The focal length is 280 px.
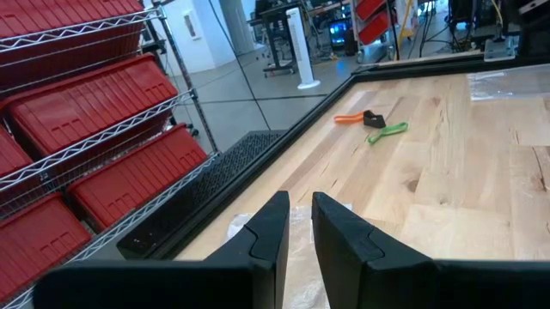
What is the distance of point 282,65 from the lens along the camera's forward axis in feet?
14.615

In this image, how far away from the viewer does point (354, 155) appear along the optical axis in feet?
1.411

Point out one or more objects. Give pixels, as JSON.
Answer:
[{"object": "green band", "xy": [387, 131]}, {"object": "orange band", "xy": [348, 118]}]

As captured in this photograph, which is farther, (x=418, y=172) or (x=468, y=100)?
(x=468, y=100)

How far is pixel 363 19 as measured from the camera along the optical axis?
3.586 m

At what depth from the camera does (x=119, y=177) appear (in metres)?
1.122

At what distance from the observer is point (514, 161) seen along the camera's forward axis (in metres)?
0.322

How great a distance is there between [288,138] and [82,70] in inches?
36.25

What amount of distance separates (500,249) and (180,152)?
4.097 ft

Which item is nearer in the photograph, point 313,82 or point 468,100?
point 468,100

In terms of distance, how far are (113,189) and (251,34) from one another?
492.9 cm

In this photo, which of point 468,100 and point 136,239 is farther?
point 136,239

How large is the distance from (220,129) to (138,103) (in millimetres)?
2023

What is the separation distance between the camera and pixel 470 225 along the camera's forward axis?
263 mm

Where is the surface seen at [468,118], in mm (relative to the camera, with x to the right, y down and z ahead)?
(299, -60, 432)

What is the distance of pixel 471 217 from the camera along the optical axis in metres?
0.271

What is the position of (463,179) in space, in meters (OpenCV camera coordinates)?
(0.215, 0.026, 0.319)

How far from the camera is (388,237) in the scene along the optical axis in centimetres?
6.7
